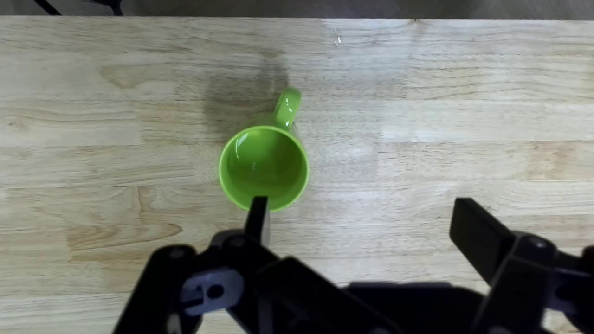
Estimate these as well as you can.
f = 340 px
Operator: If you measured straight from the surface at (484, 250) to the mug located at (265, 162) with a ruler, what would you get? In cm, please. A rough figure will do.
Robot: ~30 centimetres
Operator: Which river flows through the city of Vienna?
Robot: The Danube
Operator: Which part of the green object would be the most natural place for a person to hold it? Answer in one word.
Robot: Handle
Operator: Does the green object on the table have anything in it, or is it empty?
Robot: It looks empty
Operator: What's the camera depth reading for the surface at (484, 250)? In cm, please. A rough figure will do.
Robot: ~13 centimetres
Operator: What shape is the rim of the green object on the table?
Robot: Round
